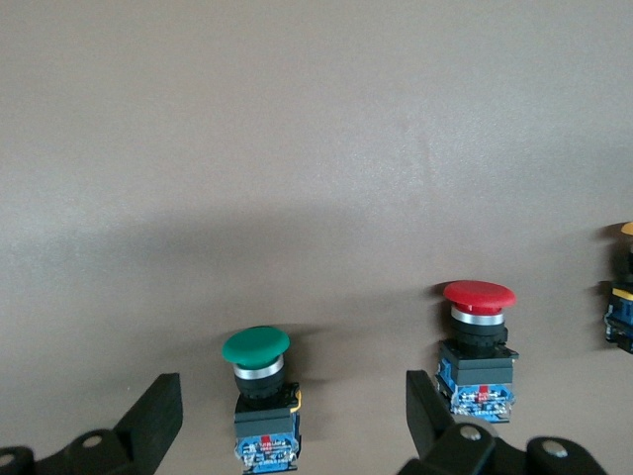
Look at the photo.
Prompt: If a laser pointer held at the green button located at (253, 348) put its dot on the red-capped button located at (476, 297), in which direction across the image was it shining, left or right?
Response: right

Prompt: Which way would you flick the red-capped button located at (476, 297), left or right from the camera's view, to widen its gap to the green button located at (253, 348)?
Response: right

